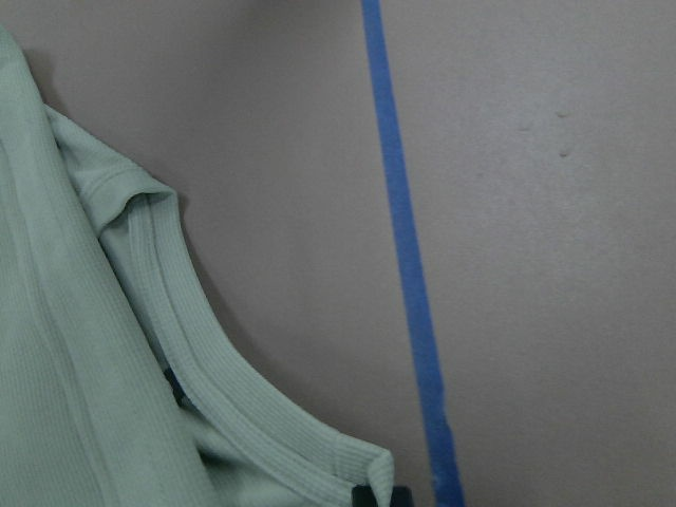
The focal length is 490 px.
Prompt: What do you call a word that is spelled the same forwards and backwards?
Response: A palindrome

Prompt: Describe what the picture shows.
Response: A pale green ribbed cloth lies folded on a plain greyish-brown surface, next to a long blue line, with small dark tips visible at the bottom edge.

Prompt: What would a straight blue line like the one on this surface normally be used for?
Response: Marking a boundary or position

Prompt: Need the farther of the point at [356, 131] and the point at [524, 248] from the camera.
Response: point at [356, 131]

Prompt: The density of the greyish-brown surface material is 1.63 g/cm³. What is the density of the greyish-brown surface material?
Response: The density of the surface material is 1.63 g/cm³.

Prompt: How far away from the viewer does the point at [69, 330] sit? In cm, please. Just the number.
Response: 22

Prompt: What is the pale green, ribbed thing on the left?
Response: It is a piece of fabric with stitched, folded edges.

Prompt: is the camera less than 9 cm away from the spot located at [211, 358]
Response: no

